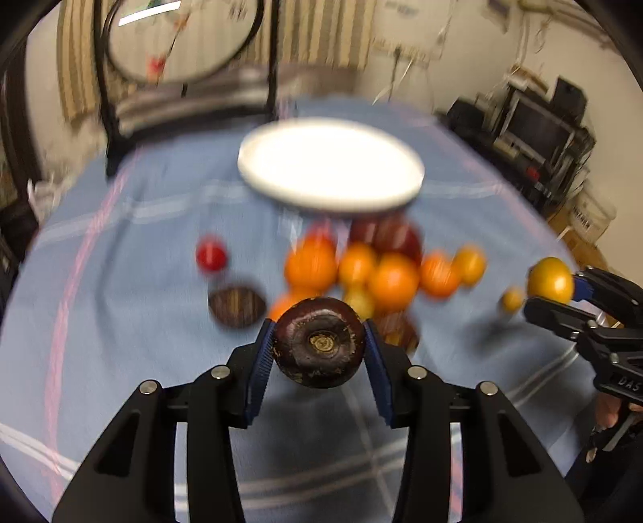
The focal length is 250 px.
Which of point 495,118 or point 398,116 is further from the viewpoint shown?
point 495,118

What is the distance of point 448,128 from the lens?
107.2cm

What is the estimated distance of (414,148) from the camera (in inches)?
17.20

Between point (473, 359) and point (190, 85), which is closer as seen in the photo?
point (473, 359)

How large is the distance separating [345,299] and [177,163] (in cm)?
35.6

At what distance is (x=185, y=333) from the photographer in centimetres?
17.1

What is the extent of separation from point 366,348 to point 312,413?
0.08 m

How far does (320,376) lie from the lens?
9.6cm

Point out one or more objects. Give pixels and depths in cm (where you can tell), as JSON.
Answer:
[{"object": "dark purple mangosteen", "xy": [320, 342], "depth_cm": 10.1}, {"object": "round painted screen", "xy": [181, 40]}, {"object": "blue checked cloth", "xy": [141, 241], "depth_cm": 22.5}, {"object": "empty white plate", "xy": [330, 165], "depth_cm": 34.3}, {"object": "small red fruit", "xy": [211, 256], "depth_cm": 20.0}, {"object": "small orange fruit", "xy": [512, 300], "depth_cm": 19.4}]

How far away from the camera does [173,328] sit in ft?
0.56

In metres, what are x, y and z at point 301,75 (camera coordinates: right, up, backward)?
(-0.077, 0.867, -0.886)

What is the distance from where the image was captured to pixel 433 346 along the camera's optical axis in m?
0.18

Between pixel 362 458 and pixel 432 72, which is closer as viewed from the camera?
pixel 362 458

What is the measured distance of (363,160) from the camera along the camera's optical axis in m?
0.36

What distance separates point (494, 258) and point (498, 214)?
0.387 ft

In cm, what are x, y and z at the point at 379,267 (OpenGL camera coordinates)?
(4.4, -0.2, -17.4)

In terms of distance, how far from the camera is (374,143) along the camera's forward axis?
380 millimetres

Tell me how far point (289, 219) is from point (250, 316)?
126 millimetres
